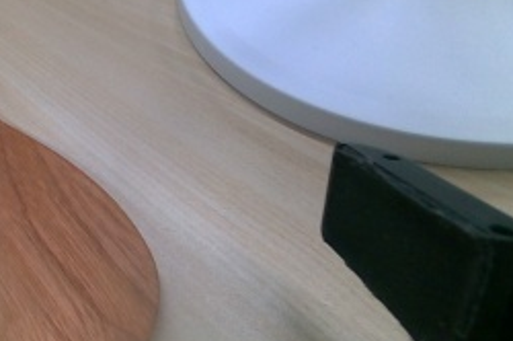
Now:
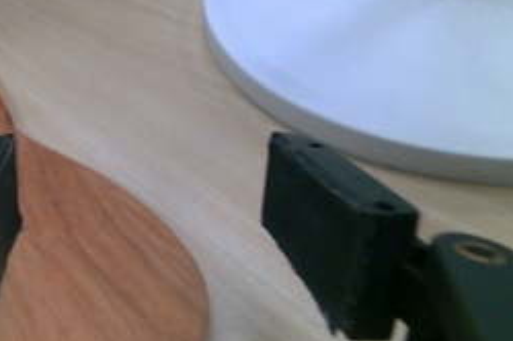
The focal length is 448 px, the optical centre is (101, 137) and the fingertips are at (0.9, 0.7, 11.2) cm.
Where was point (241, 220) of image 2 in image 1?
[204, 201]
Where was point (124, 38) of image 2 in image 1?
[94, 10]
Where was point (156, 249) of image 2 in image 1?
[112, 236]
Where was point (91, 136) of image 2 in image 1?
[56, 113]
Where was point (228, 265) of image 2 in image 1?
[189, 247]
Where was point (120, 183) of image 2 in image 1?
[81, 164]
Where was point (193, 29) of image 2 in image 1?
[166, 3]
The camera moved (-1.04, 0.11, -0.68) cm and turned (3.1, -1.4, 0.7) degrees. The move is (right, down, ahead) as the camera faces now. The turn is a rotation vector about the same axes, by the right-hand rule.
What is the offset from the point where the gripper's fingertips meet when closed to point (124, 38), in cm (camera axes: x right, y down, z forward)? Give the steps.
In image 1: (94, 10)
Lens distortion: small
With the camera's turn undone = (94, 10) rotated by (-3.1, 1.4, -0.7) degrees = (104, 36)
Parallax in x = 104 - 124 = -20 px
Pixels from centre = 104 - 101 = 3 px
Depth = (focal length * move right - pixels from centre * move ahead) / parallax = (448 * (-1.04) - 3 * (-0.68)) / (-20) = (-465.92 - (-2.04)) / (-20) = -463.88 / (-20) = 23.2 cm
Right of the camera = (x - centre x) * depth / focal length = (124 - 101) * 23.2 / 448 = 1.2 cm
Down from the camera = (y - centre y) * depth / focal length = (38 - 137) * 23.2 / 448 = -5.1 cm
Offset = (right, down, depth) - fingertips = (1.2, -5.1, 23.2) - (0.9, 0.7, 11.2) = (0.3, -5.8, 12.0) cm
If I closed now, would that point be between the fingertips? no
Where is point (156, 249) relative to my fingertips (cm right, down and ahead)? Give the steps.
In image 1: (112, 236)
Lens distortion: small
With the camera's turn undone = (112, 236) rotated by (-3.1, 1.4, -0.7) degrees = (125, 262)
Parallax in x = 125 - 156 = -31 px
Pixels from centre = 125 - 101 = 24 px
Depth = (focal length * move right - pixels from centre * move ahead) / parallax = (448 * (-1.04) - 24 * (-0.68)) / (-31) = (-465.92 - (-16.32)) / (-31) = -449.6 / (-31) = 14.5 cm
Right of the camera = (x - centre x) * depth / focal length = (156 - 101) * 14.5 / 448 = 1.8 cm
Down from the camera = (y - centre y) * depth / focal length = (249 - 137) * 14.5 / 448 = 3.6 cm
Offset = (right, down, depth) - fingertips = (1.8, 3.6, 14.5) - (0.9, 0.7, 11.2) = (0.9, 2.9, 3.3) cm
If I closed now, would that point be between the fingertips? no
